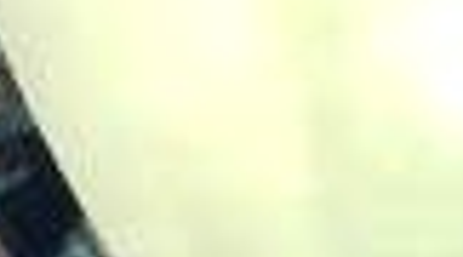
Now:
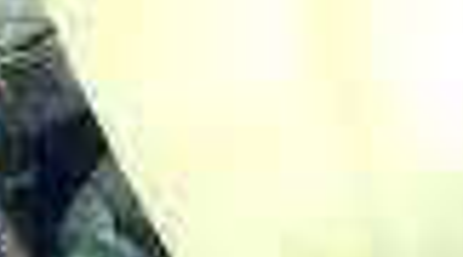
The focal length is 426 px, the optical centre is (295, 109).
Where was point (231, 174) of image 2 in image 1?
[169, 221]
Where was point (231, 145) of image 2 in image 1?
[165, 193]
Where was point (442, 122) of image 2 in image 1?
[370, 205]
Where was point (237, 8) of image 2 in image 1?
[151, 53]
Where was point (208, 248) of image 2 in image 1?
out of view
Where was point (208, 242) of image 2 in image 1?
out of view
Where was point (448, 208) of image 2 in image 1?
out of view
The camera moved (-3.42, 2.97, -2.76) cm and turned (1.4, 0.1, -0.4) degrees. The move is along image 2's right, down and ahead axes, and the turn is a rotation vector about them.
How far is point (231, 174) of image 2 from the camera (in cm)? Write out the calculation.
Same point in image 1: (169, 221)
Lens distortion: too large to triangulate
Depth by eye ~ 26.6 cm
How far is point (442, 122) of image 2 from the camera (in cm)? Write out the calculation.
Same point in image 1: (370, 205)
Lens distortion: small
With the camera's turn undone = (370, 205) rotated by (-1.4, -0.1, 0.4) degrees = (369, 216)
Shift in y = 216 - 122 = 94 px
Pixels from centre = 216 - 109 = 107 px
Depth = (focal length * move down - pixels from centre * move ahead) / shift = (426 * 2.97 - 107 * (-2.76)) / 94 = (1265.22 - (-295.32)) / 94 = 1560.54 / 94 = 16.6 cm
